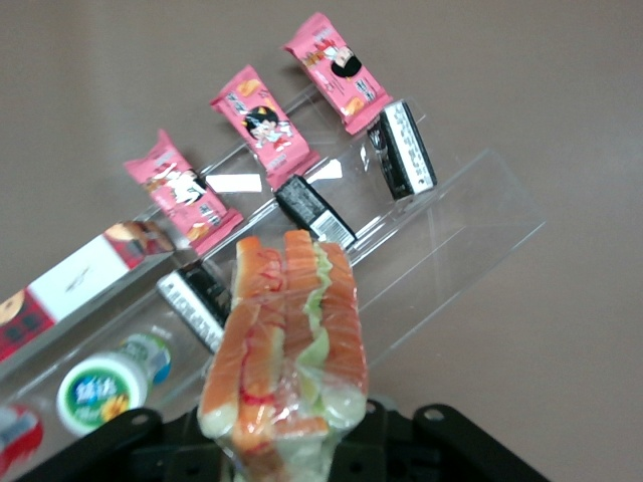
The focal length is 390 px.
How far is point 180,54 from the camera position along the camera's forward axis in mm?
440

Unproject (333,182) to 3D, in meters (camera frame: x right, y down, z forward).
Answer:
(0.008, -0.069, 0.450)

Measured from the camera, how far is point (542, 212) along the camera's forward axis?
0.47 meters

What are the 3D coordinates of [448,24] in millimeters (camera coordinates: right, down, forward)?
(148, -262, 462)

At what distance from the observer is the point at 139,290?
420 millimetres

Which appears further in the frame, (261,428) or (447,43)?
(447,43)

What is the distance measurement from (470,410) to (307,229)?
0.32 metres

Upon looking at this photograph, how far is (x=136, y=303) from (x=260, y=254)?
0.34 meters

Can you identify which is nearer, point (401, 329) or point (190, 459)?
point (190, 459)

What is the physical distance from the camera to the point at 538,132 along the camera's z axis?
1.537 ft

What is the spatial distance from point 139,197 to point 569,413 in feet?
1.88

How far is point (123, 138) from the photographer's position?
1.428 feet

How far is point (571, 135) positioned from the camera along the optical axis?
47.1 cm

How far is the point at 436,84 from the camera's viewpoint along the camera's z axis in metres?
0.46

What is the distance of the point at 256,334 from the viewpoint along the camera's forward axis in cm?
10.6

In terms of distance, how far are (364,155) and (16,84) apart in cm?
39.7

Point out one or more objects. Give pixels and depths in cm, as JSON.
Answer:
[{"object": "sandwich", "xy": [286, 351], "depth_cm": 10.1}]
